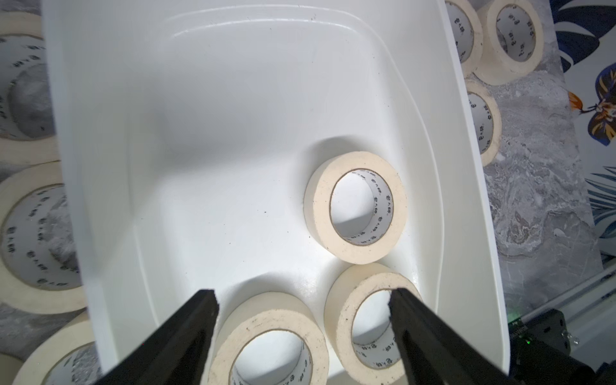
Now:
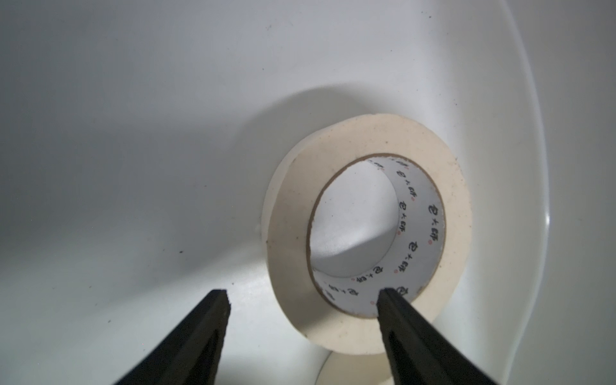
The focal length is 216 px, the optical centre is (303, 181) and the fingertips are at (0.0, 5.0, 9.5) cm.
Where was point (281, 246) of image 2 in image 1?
[320, 204]
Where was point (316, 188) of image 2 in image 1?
[334, 180]
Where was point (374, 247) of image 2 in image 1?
[362, 222]
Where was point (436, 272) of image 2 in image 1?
[389, 227]
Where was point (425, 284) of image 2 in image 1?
[384, 233]
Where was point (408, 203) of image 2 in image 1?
[378, 197]
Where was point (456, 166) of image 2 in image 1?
[397, 176]
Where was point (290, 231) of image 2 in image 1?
[323, 198]
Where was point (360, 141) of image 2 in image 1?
[353, 162]
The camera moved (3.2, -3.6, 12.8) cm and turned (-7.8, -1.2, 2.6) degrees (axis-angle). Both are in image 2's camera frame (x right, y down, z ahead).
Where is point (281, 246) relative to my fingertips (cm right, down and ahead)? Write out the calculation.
Match in image 1: (320, 204)
Lens distortion: small
Corrected for the turn = (320, 204) rotated by (7.8, 1.2, -2.6) degrees = (325, 174)
Shift in y = 174 - 246 = -72 px
Pixels from centre = 174 - 181 = -7 px
Depth = (focal length * move down - pixels from centre * move ahead) / shift = (216 * (-3.6) - (-7) * 12.8) / (-72) = (-777.6 - (-89.6)) / (-72) = -688 / (-72) = 9.6 cm
Right of the camera ≈ -1.0 cm
Down from the camera ≈ 2.7 cm
From the fingertips = (right, down, depth) - fingertips = (-1.0, 2.7, 9.6) - (0.0, 5.0, 9.5) = (-1.0, -2.3, 0.1) cm
If I closed now, would that point be between the fingertips? no
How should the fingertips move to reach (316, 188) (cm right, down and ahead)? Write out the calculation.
Match in image 1: (334, 180)
Lens distortion: small
Corrected for the turn = (334, 180) rotated by (7.8, 1.2, -2.6) degrees = (338, 149)
Shift in y = 149 - 188 = -39 px
Pixels from centre = 149 - 181 = -32 px
Depth = (focal length * move down - pixels from centre * move ahead) / shift = (216 * (-3.6) - (-32) * 12.8) / (-39) = (-777.6 - (-409.6)) / (-39) = -368 / (-39) = 9.4 cm
Right of the camera = (x - centre x) * depth / focal length = (316 - 303) * 9.4 / 216 = 0.6 cm
Down from the camera = (y - centre y) * depth / focal length = (188 - 181) * 9.4 / 216 = 0.3 cm
From the fingertips = (right, down, depth) - fingertips = (0.6, 0.3, 9.4) - (0.0, 5.0, 9.5) = (0.6, -4.7, -0.1) cm
If I closed now, would that point be between the fingertips? no
